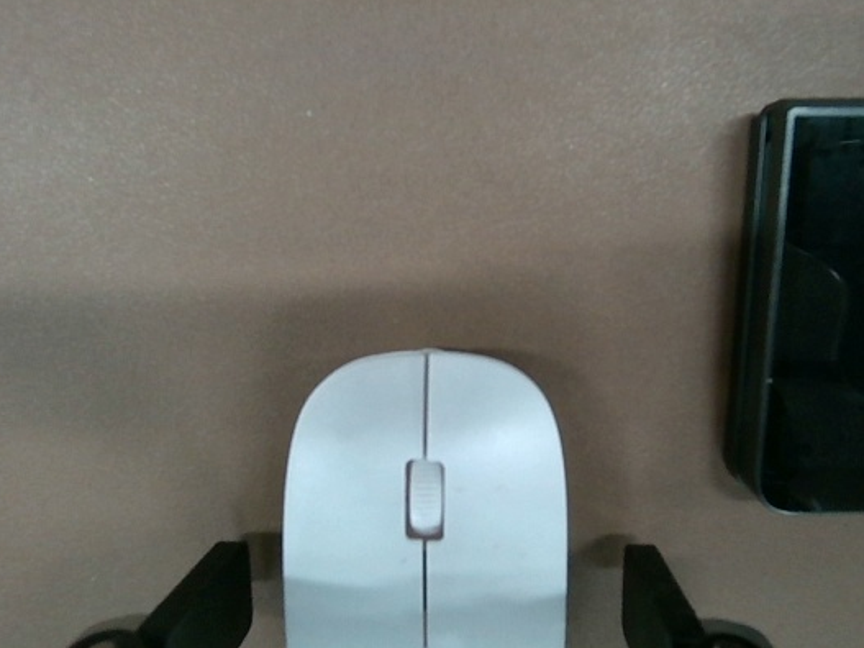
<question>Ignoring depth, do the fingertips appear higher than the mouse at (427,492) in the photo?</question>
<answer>No.</answer>
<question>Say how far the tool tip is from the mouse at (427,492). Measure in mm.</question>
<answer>Around 55 millimetres.</answer>
